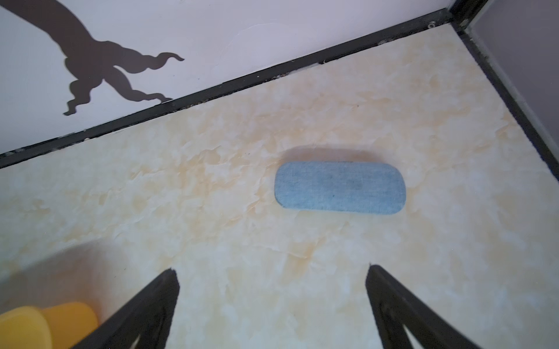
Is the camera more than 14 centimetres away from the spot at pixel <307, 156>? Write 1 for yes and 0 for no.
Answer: 1
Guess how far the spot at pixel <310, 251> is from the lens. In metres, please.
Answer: 0.266 metres.
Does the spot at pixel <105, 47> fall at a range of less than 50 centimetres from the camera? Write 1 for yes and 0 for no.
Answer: 1
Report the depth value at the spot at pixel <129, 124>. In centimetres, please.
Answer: 38.2 centimetres.
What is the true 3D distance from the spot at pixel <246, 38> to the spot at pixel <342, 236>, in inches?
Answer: 12.5 inches.
